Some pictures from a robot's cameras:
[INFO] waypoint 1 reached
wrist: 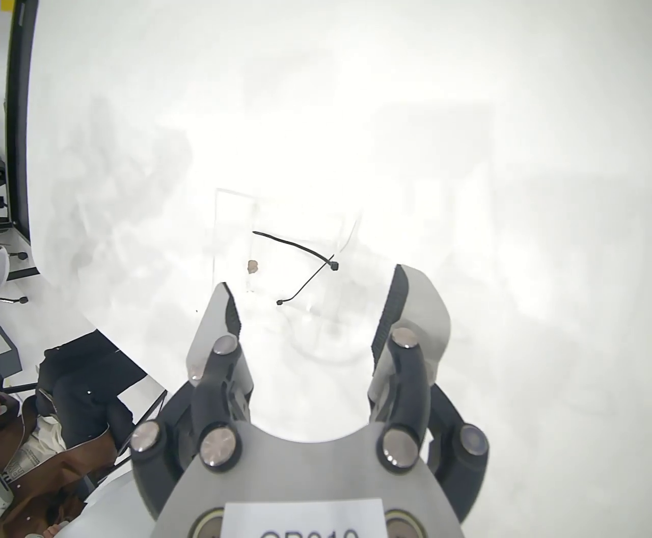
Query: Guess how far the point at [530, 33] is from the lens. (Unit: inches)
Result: Relative to the camera, the point at [530, 33] sits at a depth of 4.6 inches.
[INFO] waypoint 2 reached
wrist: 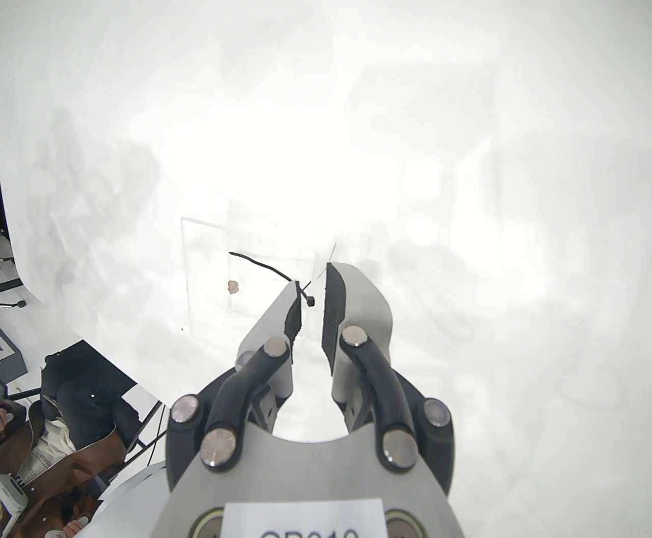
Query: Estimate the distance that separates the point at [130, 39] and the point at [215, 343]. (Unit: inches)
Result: The point at [130, 39] and the point at [215, 343] are 10.4 inches apart.
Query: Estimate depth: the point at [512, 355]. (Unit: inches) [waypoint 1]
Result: The distance from the camera to the point at [512, 355] is 6.5 inches.
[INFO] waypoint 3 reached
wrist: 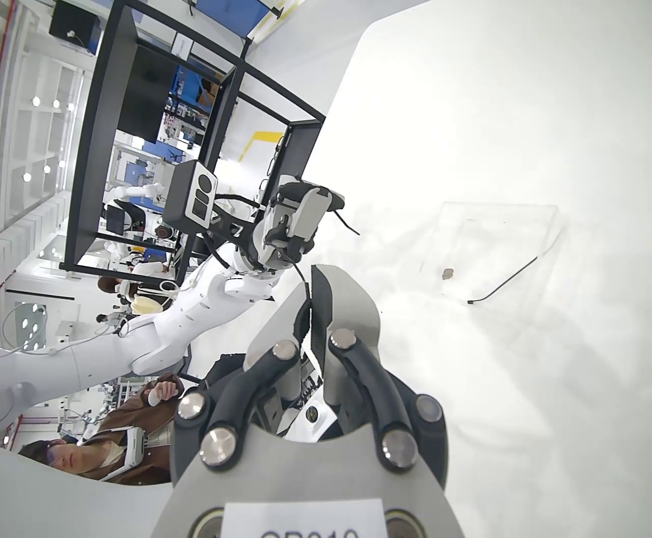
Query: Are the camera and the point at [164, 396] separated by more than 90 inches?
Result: no
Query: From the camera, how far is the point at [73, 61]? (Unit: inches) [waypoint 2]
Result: The point at [73, 61] has a depth from the camera of 7.5 inches.
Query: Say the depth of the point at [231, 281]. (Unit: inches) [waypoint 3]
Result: Relative to the camera, the point at [231, 281] sits at a depth of 14.6 inches.
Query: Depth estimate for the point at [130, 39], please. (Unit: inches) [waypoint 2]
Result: The point at [130, 39] lies at roughly 6.6 inches from the camera.
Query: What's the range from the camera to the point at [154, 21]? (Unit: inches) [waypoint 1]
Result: The point at [154, 21] has a depth from the camera of 7.6 inches.
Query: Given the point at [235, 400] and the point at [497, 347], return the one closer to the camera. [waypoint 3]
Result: Of the point at [235, 400] and the point at [497, 347], the lower depth value goes to the point at [235, 400].
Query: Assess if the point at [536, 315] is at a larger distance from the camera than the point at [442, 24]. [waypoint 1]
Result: yes
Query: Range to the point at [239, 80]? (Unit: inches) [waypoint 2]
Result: The camera sees the point at [239, 80] at a depth of 6.0 inches.
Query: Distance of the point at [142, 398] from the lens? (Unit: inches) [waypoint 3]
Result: Along the camera's viewing axis, the point at [142, 398] is 43.5 inches out.
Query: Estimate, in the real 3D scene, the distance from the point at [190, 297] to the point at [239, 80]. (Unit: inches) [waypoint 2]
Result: The point at [190, 297] and the point at [239, 80] sit about 7.3 inches from each other.
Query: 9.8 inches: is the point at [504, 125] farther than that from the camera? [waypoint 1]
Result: no
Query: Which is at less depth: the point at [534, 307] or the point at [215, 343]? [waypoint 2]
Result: Weighing the point at [534, 307] against the point at [215, 343] for camera distance, the nearer is the point at [534, 307].
